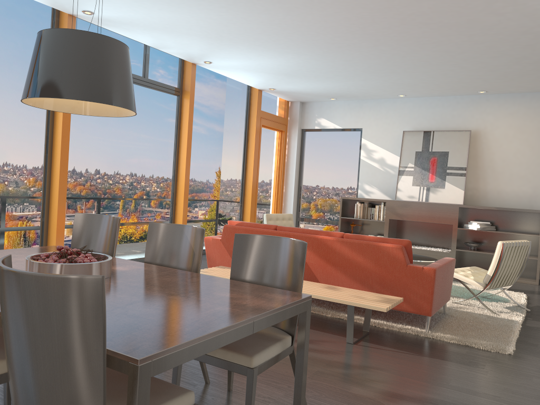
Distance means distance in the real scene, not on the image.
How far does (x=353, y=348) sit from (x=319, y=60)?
446 cm

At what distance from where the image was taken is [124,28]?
5.92m

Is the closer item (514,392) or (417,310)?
(514,392)

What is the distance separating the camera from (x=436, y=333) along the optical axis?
4.22 m

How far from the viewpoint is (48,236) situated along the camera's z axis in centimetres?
566

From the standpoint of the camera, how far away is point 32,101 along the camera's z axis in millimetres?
2503

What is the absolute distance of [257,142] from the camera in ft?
30.1

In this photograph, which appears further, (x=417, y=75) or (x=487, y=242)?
(x=487, y=242)

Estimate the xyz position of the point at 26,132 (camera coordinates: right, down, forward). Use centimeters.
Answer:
(-281, -76, 539)

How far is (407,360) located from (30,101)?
10.2 feet

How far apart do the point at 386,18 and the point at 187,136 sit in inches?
144

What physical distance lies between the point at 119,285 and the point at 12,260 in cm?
94

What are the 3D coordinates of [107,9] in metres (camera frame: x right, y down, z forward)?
(-1.83, -2.14, 5.29)

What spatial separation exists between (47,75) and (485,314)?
4.76 meters

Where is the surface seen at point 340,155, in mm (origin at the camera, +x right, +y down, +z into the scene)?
(1478, -894, 9818)

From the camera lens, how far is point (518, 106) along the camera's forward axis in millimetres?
8051

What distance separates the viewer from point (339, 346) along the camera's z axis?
12.5 ft

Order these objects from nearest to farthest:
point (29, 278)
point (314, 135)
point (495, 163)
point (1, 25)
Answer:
point (29, 278)
point (1, 25)
point (495, 163)
point (314, 135)

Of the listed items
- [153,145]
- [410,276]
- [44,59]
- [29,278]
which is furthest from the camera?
[153,145]

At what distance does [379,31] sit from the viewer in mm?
5466

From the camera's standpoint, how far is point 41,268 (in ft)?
7.56

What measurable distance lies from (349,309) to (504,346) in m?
1.37

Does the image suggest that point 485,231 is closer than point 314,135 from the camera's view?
Yes
